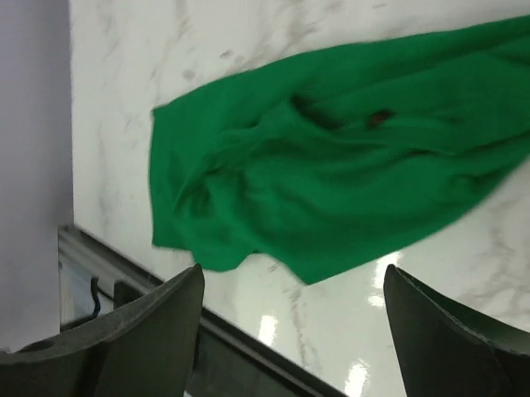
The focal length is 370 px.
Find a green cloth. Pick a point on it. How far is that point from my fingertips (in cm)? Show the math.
Where the fingertips would meet: pixel (293, 276), depth ≈ 14.9 cm
Green cloth: pixel (321, 159), depth ≈ 31.6 cm
Ahead = object depth − fingertip depth = 31.6 − 14.9 = 16.7 cm
Right of the fingertips ≈ 2.2 cm
Down from the fingertips ≈ -7.8 cm
Straight-line distance = √(ahead² + right² + down²) = √(16.7² + 2.2² + (-7.8)²) = 18.6 cm
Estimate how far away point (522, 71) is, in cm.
22.5
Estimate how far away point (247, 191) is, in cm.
35.8
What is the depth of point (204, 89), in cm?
40.8
